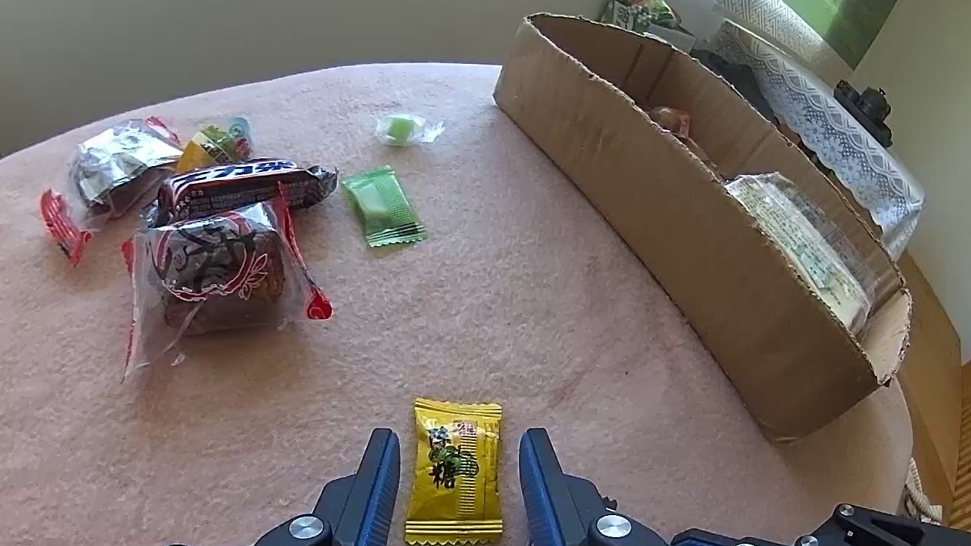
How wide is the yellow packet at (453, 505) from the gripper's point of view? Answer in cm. 2.4
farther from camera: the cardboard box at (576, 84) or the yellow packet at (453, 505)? cardboard box
